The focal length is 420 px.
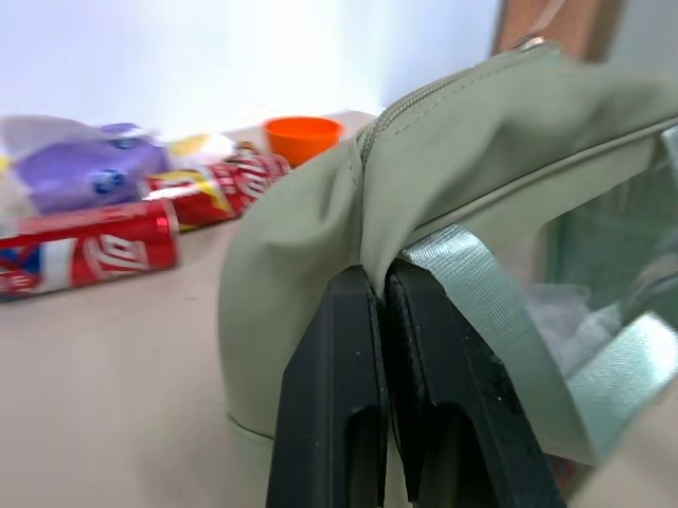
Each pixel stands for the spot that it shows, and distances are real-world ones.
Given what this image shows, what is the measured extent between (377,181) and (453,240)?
24 millimetres

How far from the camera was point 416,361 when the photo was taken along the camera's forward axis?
64 millimetres

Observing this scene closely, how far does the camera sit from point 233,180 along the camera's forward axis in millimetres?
403

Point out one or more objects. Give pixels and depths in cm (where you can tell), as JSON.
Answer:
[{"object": "pouch", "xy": [477, 137], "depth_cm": 10.9}, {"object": "orange cup", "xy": [302, 134]}]

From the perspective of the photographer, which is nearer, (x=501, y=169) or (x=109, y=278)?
(x=501, y=169)

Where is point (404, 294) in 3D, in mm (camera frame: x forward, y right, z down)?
(77, 11, 8)

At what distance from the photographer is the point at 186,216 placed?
380 mm

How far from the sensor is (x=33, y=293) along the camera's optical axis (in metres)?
0.299

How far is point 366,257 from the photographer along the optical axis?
9.5cm

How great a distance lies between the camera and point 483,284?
0.339 feet

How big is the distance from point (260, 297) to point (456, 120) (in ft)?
0.238

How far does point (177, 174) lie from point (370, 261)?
33.9 cm

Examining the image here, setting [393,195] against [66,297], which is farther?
[66,297]

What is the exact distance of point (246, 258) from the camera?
0.377 ft

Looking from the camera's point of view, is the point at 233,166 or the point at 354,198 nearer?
the point at 354,198

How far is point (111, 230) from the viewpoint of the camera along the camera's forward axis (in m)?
0.307

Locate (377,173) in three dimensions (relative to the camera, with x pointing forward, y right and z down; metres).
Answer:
(0.107, 0.009, -0.021)

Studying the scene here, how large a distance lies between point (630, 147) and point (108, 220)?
320mm
